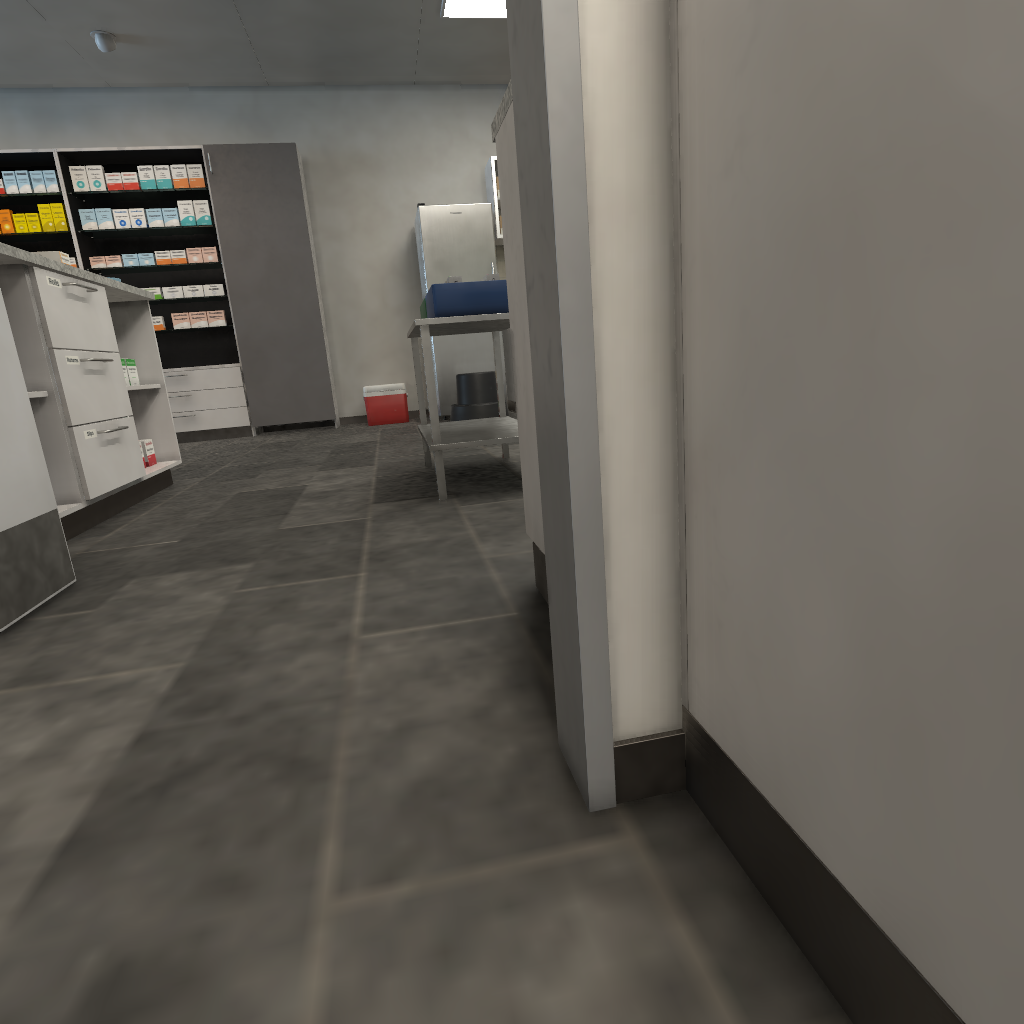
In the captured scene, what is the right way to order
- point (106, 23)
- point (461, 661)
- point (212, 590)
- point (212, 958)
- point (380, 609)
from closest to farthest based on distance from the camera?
1. point (212, 958)
2. point (461, 661)
3. point (380, 609)
4. point (212, 590)
5. point (106, 23)

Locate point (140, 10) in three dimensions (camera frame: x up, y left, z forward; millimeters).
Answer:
(3209, 2377, 4001)

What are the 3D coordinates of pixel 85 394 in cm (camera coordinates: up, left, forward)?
(40.6, 147.5, 216.2)

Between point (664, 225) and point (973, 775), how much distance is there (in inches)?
18.09

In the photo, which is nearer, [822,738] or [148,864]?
[822,738]

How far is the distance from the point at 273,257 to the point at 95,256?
4.821ft

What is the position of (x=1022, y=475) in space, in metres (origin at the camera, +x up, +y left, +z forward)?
(0.016, -0.218, 0.268)

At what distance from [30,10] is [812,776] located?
5780mm

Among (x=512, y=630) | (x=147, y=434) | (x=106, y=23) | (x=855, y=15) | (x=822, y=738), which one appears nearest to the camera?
(x=855, y=15)

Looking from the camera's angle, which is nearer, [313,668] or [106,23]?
[313,668]

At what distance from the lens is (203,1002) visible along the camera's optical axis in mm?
487

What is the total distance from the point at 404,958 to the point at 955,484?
0.526 metres

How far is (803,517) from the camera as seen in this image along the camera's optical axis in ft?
1.372

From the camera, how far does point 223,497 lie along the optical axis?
263.7cm

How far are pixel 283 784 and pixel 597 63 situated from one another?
31.55 inches

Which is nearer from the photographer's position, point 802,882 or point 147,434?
point 802,882

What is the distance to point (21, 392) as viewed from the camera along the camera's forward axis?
1.457 meters

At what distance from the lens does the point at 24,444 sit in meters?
1.444

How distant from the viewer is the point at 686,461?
578 mm

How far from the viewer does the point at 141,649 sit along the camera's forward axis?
3.805ft

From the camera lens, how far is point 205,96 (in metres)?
5.105

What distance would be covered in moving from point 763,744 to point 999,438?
1.043 feet

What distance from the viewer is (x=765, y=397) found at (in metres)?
0.444
